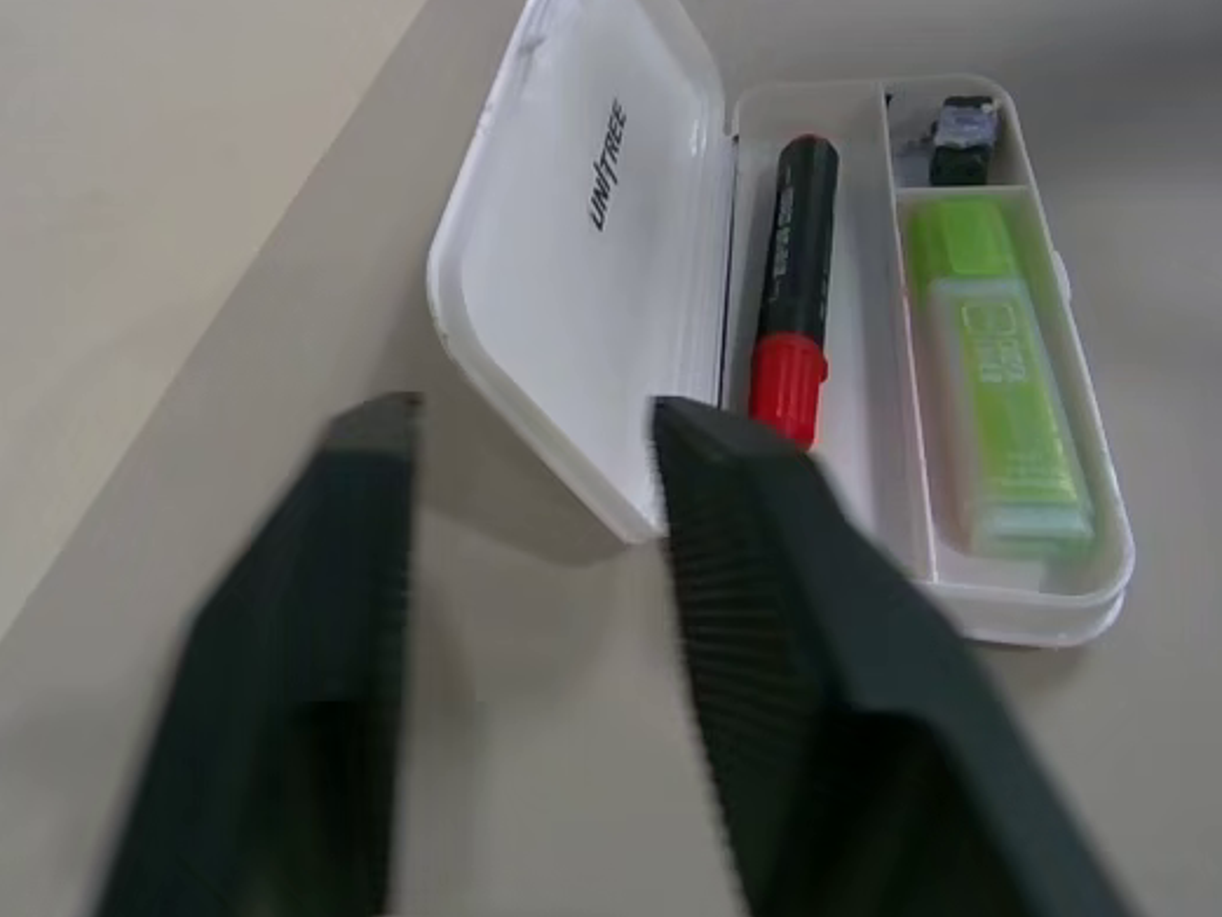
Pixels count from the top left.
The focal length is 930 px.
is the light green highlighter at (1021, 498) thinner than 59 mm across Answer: Yes.
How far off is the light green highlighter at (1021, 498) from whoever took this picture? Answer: 202 mm.
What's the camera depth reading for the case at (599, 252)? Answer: 222 mm.
